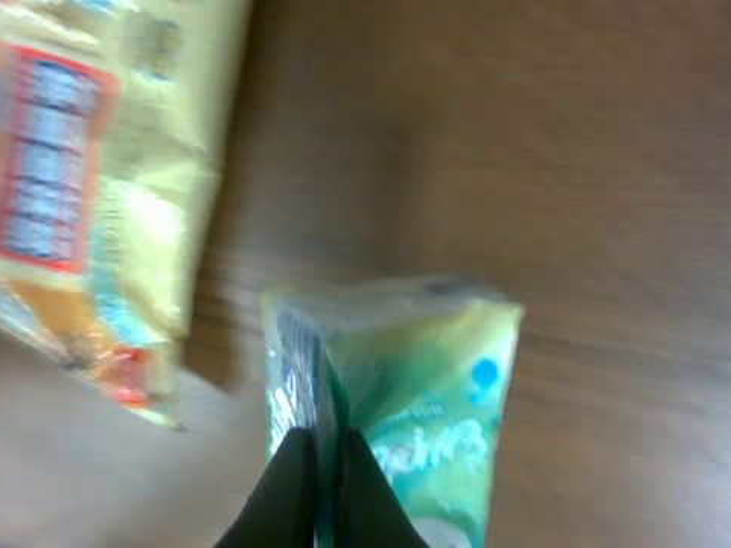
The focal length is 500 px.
lens-to-surface at x=686, y=439 distance (cm): 16.2
lens-to-surface at x=131, y=175 distance (cm): 17.4
lens-to-surface at x=588, y=376 distance (cm): 16.7
lens-to-surface at x=178, y=337 distance (cm): 23.7
lens-to-surface at x=651, y=410 distance (cm): 16.2
lens-to-surface at x=676, y=264 distance (cm): 14.6
camera-to-surface at x=661, y=420 distance (cm): 16.2
point-to-point distance the surface at x=686, y=439–the surface at x=651, y=410 (cm): 1.3
